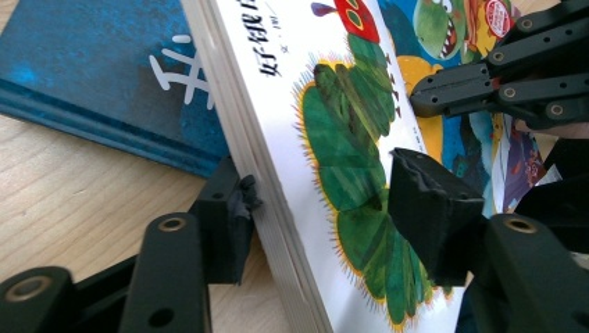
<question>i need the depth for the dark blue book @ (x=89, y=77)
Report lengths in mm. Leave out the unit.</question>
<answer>112</answer>
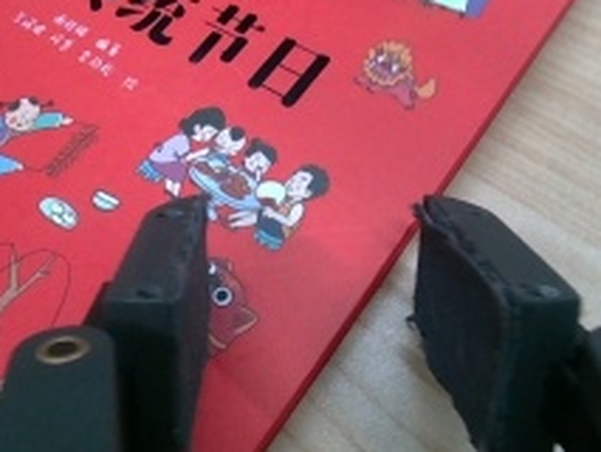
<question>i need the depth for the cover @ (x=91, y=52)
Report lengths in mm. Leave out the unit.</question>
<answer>141</answer>
